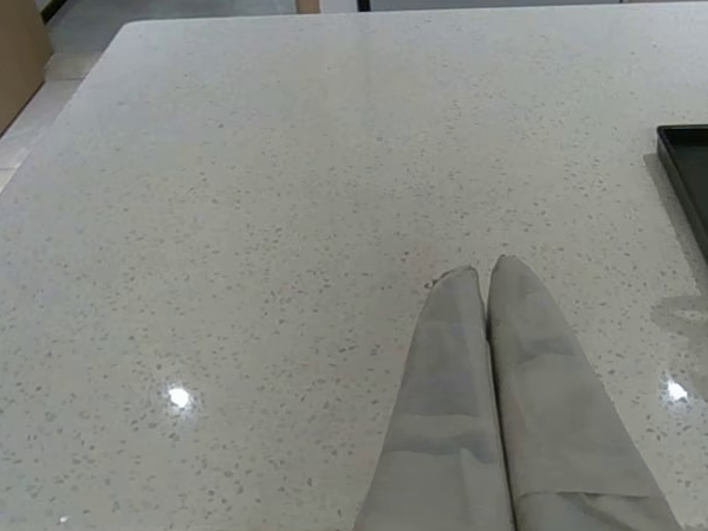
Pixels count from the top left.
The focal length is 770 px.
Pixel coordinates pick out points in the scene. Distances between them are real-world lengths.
Prompt: What distance separates the spot at pixel (681,455) from the spot at pixel (410,240)? Roughly is fine. Tell me briefly.
Response: Estimated: 22 centimetres.

Prompt: For this image, determine the depth of the spot at pixel (359,157). Roughly is fine. Tell me briefly.
Response: Approximately 58 centimetres.

Prompt: the spot at pixel (333,363) vs the spot at pixel (155,506), which is further away
Tell me briefly.
Response: I'd go with the spot at pixel (333,363).

